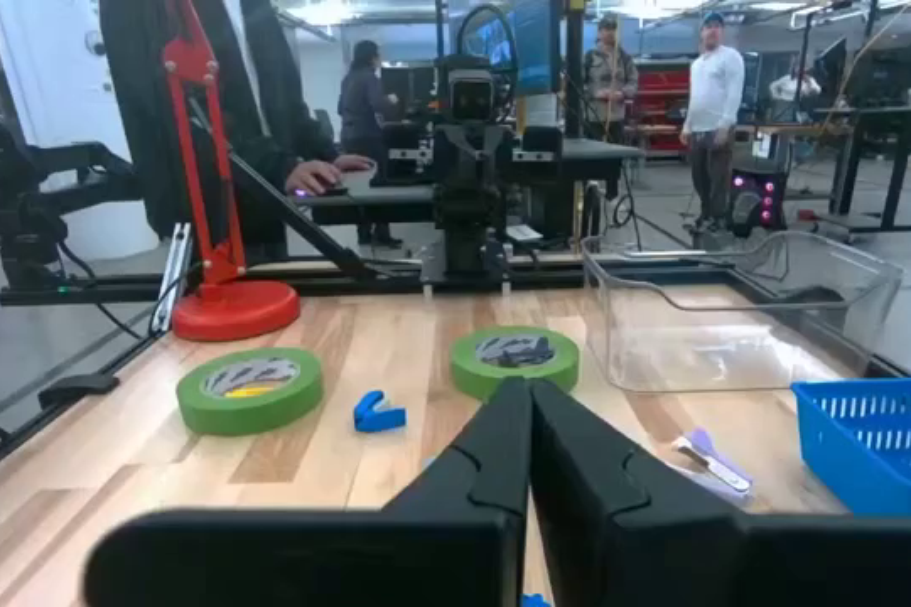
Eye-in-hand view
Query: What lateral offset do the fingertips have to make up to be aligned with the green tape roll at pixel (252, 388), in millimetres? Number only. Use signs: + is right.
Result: -203
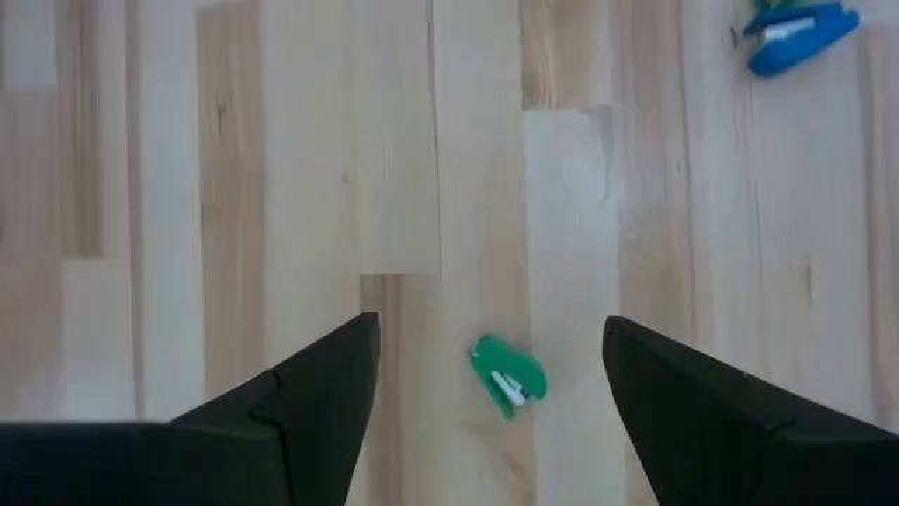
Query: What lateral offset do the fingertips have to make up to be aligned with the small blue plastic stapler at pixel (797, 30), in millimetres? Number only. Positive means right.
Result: 142
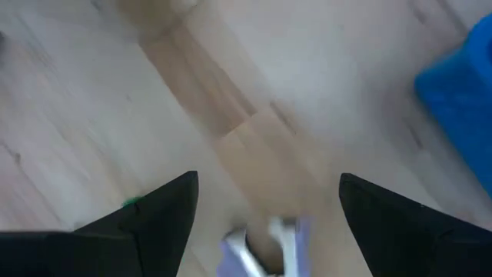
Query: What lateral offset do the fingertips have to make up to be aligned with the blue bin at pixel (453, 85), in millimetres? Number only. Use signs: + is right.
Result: 57
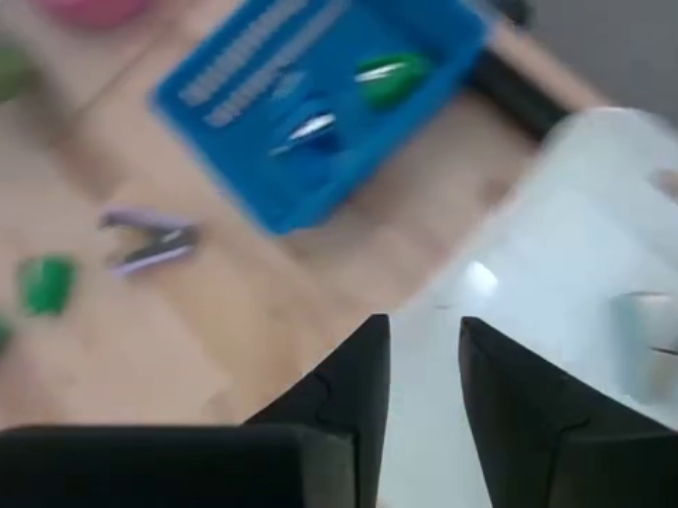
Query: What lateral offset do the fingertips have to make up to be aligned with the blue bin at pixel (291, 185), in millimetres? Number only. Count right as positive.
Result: -67
